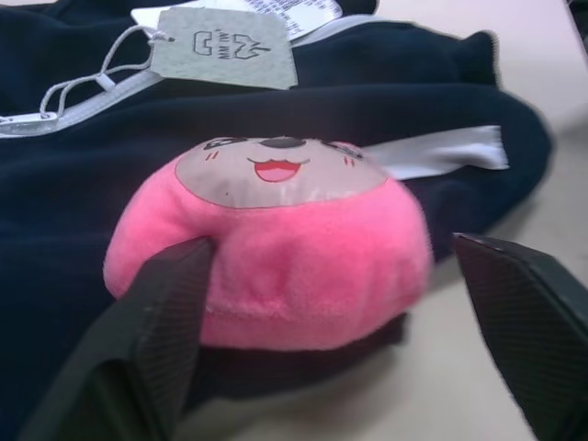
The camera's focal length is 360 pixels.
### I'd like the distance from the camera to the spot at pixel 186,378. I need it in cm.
7.4 cm

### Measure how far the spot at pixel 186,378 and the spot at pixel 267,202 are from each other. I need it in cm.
4.5 cm

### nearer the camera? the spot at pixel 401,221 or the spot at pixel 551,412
the spot at pixel 551,412

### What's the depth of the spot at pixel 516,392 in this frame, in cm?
7.3 cm

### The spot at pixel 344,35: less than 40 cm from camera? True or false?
true

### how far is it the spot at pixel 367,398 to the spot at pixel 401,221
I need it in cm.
6.7 cm

